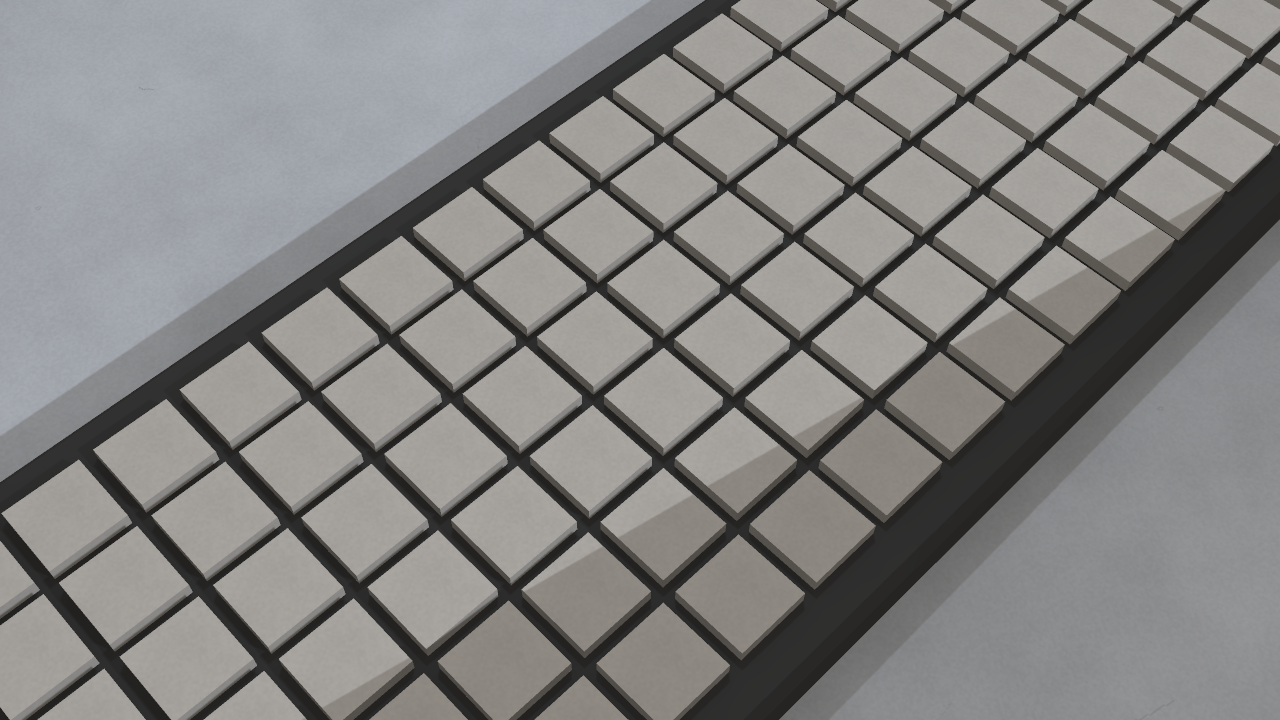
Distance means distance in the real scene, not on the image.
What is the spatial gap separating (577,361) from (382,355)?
0.038 m

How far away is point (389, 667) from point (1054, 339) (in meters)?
0.141

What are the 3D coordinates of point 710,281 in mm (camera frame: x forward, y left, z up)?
(289, -14, 16)

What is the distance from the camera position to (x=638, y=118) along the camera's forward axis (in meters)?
0.318

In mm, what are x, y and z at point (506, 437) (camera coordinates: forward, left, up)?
(270, 25, -15)

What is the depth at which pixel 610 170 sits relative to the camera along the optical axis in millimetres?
307

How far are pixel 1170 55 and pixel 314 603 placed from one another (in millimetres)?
223

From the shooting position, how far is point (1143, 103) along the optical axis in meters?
0.318

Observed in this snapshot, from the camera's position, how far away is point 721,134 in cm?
31.2

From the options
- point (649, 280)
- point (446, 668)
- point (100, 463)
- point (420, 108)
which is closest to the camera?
point (446, 668)

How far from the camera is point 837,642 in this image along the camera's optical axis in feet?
0.824

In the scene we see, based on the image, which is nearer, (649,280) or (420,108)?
(649,280)

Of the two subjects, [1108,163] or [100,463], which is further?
[1108,163]

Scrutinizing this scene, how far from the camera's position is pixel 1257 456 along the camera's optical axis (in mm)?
288

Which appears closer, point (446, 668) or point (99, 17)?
point (446, 668)

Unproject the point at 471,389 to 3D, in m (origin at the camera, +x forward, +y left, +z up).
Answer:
(0.274, 0.032, -0.006)

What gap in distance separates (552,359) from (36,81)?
15.4 cm

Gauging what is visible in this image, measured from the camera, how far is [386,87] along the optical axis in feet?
1.121

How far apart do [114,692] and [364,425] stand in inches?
2.50

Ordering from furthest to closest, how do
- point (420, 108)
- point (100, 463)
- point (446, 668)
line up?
point (420, 108)
point (100, 463)
point (446, 668)

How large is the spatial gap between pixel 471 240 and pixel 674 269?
0.042 m

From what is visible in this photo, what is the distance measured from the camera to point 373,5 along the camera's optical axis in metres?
0.357

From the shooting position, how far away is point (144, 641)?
245mm
